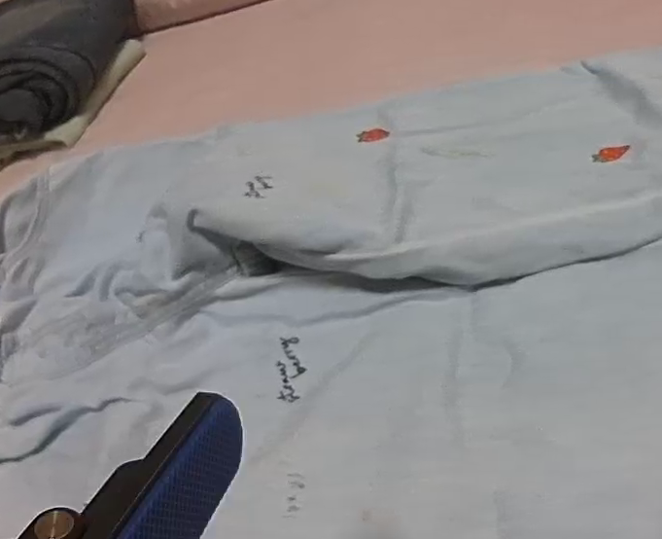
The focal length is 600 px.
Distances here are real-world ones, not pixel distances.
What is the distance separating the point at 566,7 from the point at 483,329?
0.33 meters

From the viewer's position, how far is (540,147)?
0.32 meters

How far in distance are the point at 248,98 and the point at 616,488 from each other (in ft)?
1.33

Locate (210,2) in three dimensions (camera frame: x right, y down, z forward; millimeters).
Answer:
(-157, -305, 654)

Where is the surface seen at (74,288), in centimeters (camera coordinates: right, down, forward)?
(-16.6, 1.4, 35.9)

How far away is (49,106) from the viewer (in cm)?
54.1

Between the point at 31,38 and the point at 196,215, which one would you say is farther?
the point at 31,38

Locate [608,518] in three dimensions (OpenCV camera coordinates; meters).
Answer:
(0.088, 0.087, 0.175)

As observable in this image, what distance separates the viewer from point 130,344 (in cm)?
30.2

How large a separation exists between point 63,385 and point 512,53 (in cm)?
36.9

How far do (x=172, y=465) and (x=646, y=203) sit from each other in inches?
9.88

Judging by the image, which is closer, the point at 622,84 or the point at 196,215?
the point at 196,215

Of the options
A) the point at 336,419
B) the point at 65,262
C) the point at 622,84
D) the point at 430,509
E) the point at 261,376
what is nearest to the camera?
the point at 430,509

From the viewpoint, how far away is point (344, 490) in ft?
0.71

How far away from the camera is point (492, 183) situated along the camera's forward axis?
306 millimetres

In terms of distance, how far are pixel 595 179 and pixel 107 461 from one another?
0.28 meters

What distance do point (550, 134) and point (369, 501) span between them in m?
0.23

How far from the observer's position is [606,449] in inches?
7.58

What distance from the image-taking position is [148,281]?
304 mm

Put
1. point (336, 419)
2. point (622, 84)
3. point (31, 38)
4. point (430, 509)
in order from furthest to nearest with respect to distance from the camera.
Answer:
point (31, 38) → point (622, 84) → point (336, 419) → point (430, 509)

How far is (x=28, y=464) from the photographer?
0.928ft

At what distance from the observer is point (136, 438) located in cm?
26.5

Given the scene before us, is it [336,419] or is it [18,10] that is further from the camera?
[18,10]
